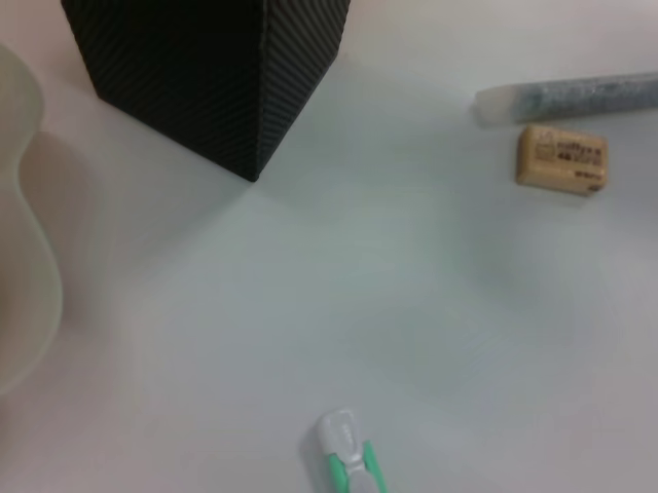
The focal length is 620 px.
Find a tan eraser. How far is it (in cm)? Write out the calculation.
Position in the image: (558, 159)
Endpoints: (519, 153), (606, 168)
Size in pixels = √((606 - 519)² + (168 - 153)²) = 88 px
Physical size ≈ 3.5 cm
Depth = focal length × physical size / size in pixels = 620 × 3.5 / 88 = 24.7 cm
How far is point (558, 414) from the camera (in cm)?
23.2
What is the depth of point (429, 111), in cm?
26.8
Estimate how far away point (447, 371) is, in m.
0.232
